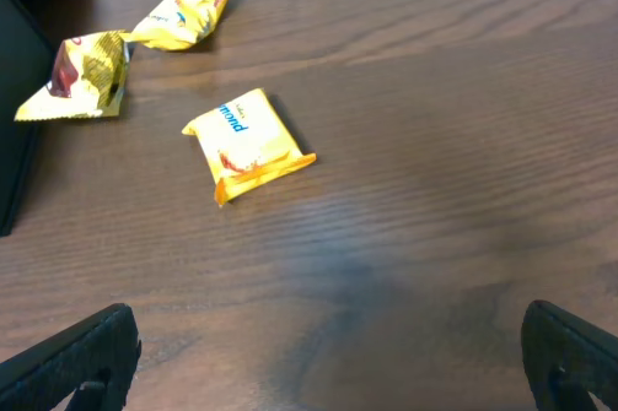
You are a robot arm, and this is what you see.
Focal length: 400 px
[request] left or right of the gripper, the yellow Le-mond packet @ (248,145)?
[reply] Left.
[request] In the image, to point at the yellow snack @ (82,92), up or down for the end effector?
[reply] Up.
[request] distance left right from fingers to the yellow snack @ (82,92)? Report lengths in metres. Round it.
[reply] Left 0.16 meters.
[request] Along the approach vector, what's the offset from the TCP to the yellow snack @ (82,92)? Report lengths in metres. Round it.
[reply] Approximately 0.19 meters.
